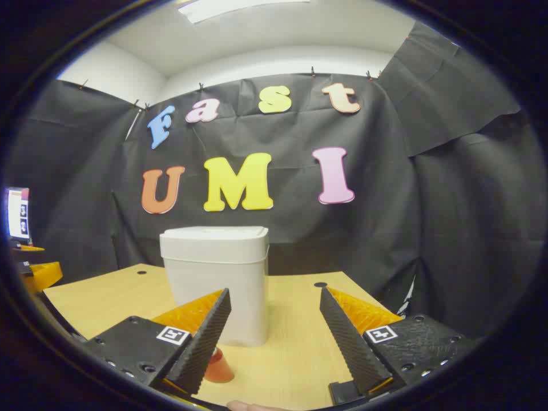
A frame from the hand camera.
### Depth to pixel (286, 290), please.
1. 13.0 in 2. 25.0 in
2

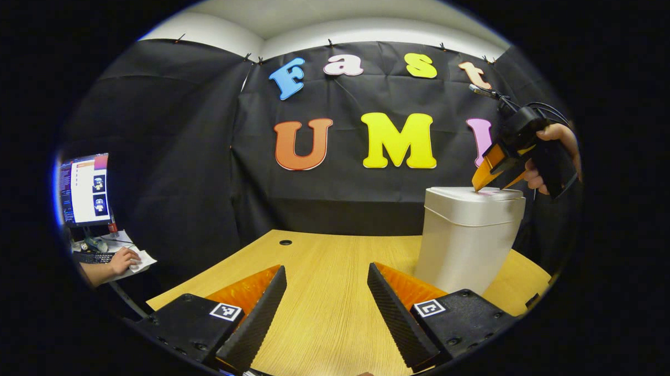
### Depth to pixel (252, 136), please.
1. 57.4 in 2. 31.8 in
2

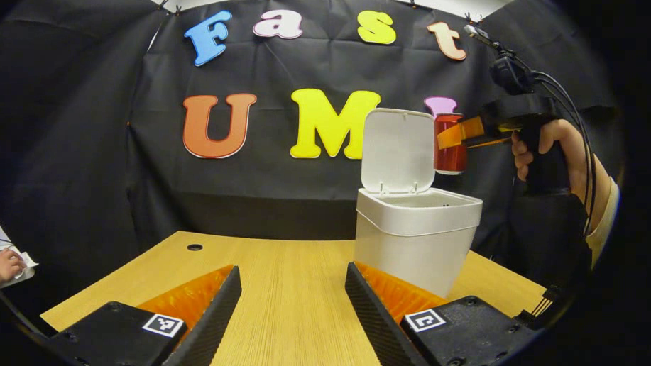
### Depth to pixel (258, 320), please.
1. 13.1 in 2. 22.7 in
1

